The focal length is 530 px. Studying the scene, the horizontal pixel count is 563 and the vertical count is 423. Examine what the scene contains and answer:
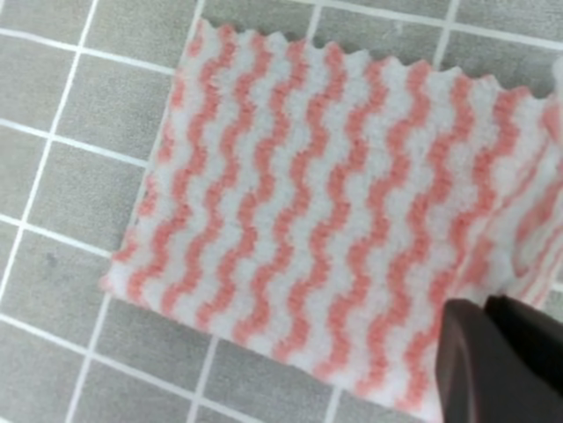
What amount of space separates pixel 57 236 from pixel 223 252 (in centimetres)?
6.9

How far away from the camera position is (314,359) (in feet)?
0.59

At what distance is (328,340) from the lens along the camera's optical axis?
18.1 centimetres

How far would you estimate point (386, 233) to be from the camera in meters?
0.18

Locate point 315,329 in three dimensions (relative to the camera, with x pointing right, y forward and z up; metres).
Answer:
(0.015, 0.182, -0.035)

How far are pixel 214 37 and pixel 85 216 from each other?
0.09 m

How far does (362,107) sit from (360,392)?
0.10 meters

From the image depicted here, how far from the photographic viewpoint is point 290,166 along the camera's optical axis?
192mm

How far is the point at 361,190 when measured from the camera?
0.607 feet

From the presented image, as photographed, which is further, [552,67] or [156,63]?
[156,63]

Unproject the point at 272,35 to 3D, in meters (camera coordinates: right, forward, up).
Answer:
(0.000, 0.199, 0.071)

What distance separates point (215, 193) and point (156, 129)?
36mm

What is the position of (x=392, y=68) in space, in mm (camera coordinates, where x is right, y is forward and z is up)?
(42, 188, 55)

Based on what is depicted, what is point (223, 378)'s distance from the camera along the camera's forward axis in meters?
0.19

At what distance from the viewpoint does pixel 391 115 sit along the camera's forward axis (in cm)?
18.5

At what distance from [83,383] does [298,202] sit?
106 millimetres

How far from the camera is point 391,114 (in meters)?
0.18

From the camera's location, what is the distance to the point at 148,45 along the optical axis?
0.693 ft

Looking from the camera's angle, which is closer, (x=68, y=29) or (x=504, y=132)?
(x=504, y=132)

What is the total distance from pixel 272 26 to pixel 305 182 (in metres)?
0.06
